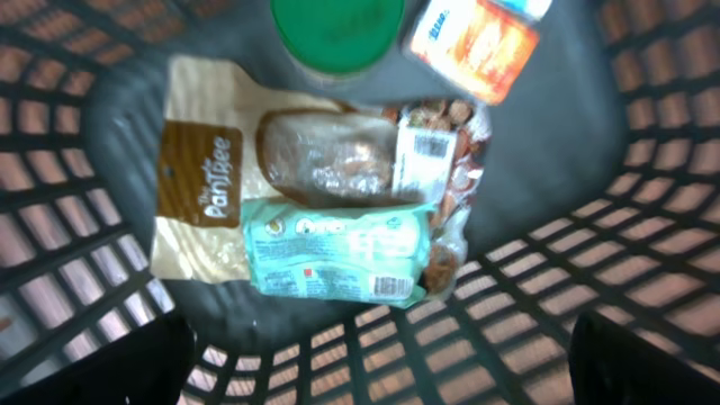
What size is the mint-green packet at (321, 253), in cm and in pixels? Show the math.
Physical size ≈ 12.2 cm
Endpoints: (246, 251), (429, 256)
Size in pixels = √((429 − 246)² + (256 − 251)²) = 183 px
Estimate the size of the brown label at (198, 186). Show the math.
Physical size ≈ 6.9 cm
Endpoints: (197, 225), (201, 124)
Size in pixels = √((201 − 197)² + (225 − 124)²) = 101 px
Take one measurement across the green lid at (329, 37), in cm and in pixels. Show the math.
Physical size ≈ 5.6 cm
Endpoints: (281, 37), (395, 37)
Size in pixels = 395 − 281 = 114 px
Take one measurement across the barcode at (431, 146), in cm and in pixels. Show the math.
Physical size ≈ 2.2 cm
Endpoints: (414, 143), (446, 149)
Size in pixels = √((446 − 414)² + (149 − 143)²) = 33 px
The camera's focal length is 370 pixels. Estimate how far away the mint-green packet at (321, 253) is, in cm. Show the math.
Depth = focal length × physical size ÷ size in pixels = 370 × 12.2 ÷ 183 = 24.7 cm
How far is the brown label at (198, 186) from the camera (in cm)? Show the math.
Depth = focal length × physical size ÷ size in pixels = 370 × 6.9 ÷ 101 = 25.3 cm
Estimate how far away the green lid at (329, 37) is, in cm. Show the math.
Depth = focal length × physical size ÷ size in pixels = 370 × 5.6 ÷ 114 = 18.2 cm
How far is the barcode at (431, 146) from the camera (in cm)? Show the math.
Depth = focal length × physical size ÷ size in pixels = 370 × 2.2 ÷ 33 = 24.7 cm
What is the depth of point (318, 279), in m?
0.257
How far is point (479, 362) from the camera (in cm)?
18.8
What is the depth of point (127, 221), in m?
0.254
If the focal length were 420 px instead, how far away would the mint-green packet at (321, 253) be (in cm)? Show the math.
Depth = focal length × physical size ÷ size in pixels = 420 × 12.2 ÷ 183 = 28.0 cm
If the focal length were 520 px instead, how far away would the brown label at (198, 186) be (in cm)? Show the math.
Depth = focal length × physical size ÷ size in pixels = 520 × 6.9 ÷ 101 = 35.5 cm
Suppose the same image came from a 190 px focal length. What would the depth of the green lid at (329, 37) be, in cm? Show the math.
Depth = focal length × physical size ÷ size in pixels = 190 × 5.6 ÷ 114 = 9.3 cm
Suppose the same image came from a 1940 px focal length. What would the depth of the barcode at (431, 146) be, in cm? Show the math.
Depth = focal length × physical size ÷ size in pixels = 1940 × 2.2 ÷ 33 = 129.3 cm
